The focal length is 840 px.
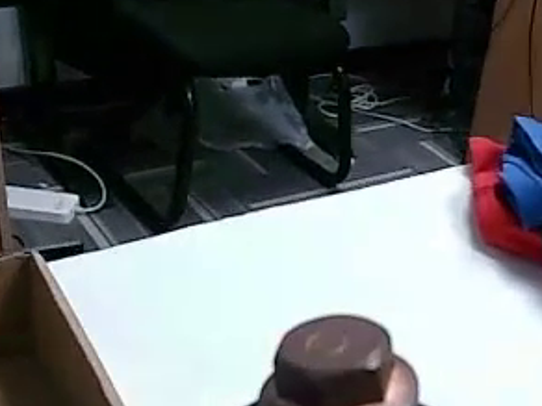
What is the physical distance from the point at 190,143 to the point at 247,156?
419 millimetres

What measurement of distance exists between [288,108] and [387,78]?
45.4cm

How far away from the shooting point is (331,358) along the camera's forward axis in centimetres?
11.9

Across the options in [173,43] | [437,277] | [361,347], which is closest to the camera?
[361,347]

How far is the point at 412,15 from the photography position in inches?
108.50

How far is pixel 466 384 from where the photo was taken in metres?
0.395

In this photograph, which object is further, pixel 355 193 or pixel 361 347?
pixel 355 193

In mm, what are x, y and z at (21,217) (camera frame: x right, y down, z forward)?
(-523, 35, 1867)

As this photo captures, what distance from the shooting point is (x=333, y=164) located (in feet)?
7.254

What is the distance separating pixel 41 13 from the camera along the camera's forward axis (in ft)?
7.152

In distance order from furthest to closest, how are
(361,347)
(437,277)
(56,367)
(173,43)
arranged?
(173,43) → (437,277) → (56,367) → (361,347)

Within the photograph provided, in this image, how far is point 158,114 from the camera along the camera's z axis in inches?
94.28

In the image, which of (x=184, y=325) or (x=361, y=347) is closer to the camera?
(x=361, y=347)

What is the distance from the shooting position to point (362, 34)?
2708mm

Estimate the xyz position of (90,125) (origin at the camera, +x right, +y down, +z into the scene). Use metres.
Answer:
(-0.466, -0.200, 2.298)

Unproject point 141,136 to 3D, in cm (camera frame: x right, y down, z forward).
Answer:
(-33.0, -17.1, 226.3)

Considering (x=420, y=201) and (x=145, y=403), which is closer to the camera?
(x=145, y=403)

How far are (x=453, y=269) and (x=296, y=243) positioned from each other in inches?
3.78

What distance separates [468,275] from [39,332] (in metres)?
0.237

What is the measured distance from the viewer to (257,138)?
2.313 meters

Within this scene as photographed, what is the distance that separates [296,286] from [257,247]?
0.046 meters

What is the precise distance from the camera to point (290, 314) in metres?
0.443

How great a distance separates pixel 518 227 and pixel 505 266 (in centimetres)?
2.6
